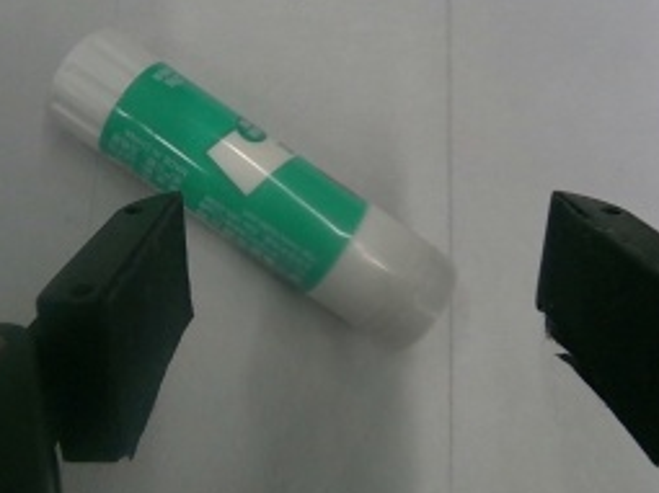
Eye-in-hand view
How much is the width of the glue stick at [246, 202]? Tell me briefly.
The glue stick at [246, 202]: about 2.4 cm.
